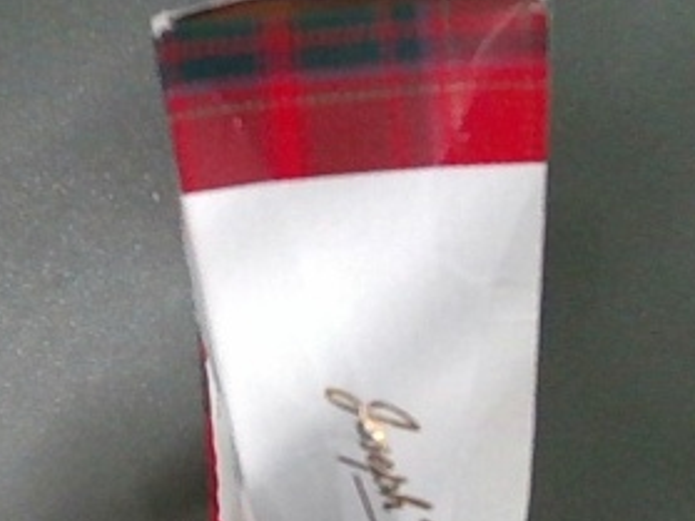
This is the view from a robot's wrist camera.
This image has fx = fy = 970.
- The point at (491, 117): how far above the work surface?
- About 0.102 meters
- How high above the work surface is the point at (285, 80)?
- About 0.101 meters
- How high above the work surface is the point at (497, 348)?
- About 0.102 meters
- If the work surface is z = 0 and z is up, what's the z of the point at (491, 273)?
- About 0.102 meters
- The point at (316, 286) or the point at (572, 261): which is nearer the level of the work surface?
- The point at (572, 261)
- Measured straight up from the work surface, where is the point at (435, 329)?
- About 0.104 meters
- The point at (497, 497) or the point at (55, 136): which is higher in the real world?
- The point at (497, 497)
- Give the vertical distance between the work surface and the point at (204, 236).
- About 0.096 meters
